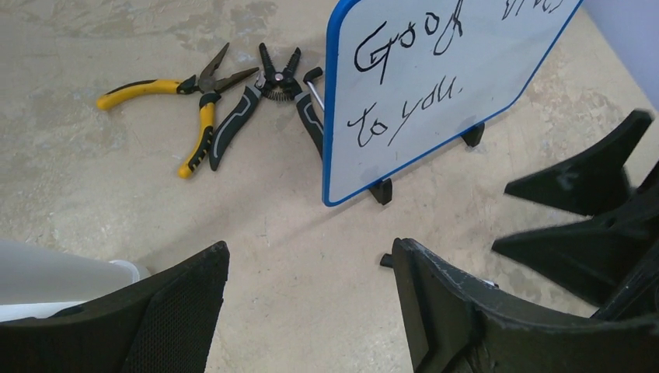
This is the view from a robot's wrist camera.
The whiteboard seen at (433, 61) lies roughly 17.9 centimeters from the fingertips.
